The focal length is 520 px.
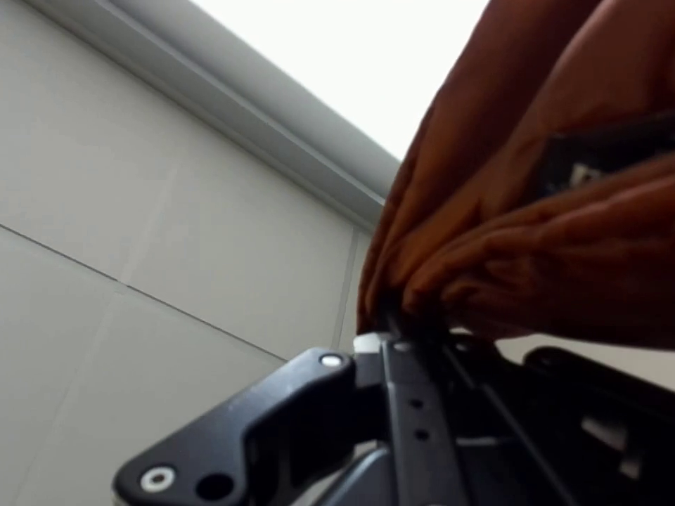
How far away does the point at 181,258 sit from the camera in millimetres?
1116

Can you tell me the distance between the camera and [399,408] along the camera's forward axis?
96 mm

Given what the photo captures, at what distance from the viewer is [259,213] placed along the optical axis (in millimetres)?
1305

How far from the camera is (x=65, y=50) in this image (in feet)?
3.590

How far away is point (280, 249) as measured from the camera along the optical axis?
4.305 feet

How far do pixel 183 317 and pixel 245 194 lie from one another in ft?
1.223

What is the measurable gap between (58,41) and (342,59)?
61.8cm

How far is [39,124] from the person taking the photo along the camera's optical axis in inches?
39.50

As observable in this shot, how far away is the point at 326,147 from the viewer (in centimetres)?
137.2

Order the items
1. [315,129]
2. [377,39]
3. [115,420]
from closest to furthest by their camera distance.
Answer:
1. [115,420]
2. [377,39]
3. [315,129]

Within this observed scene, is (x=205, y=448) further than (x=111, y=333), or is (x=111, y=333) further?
(x=111, y=333)

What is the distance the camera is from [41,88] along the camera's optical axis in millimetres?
1033

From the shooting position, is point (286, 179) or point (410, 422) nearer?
point (410, 422)

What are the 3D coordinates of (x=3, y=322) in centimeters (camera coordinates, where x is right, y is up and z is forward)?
(-56.6, -11.8, 85.2)

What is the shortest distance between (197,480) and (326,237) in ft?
4.441

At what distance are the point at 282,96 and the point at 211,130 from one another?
0.655ft

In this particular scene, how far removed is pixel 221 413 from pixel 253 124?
1.250 meters

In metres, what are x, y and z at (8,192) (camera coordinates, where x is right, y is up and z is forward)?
(-0.605, 0.111, 0.926)

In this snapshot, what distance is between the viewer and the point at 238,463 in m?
0.088

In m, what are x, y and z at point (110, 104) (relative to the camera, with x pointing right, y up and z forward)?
(-0.503, 0.330, 1.127)

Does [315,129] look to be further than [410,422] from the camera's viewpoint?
Yes

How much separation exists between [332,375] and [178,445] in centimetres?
3.6

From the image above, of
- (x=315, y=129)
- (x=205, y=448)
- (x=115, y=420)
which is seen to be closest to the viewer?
(x=205, y=448)
